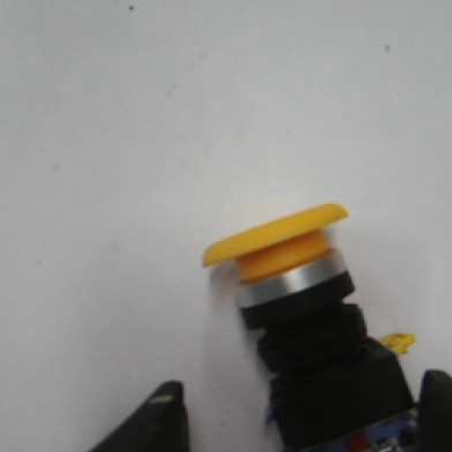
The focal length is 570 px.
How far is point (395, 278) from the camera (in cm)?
16.5
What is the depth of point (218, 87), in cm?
16.2
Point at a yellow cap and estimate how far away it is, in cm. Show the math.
Position in the image: (272, 248)
Edge pixels: (270, 223), (287, 268)
Size in the image = sqrt((287 - 270)**2 + (268 - 223)**2) = 48 px
Actual size ~ 1.1 cm
Distance = focal length * actual size / size in the image = 570 * 1.1 / 48 = 13.1 cm
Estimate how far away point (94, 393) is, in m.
0.15
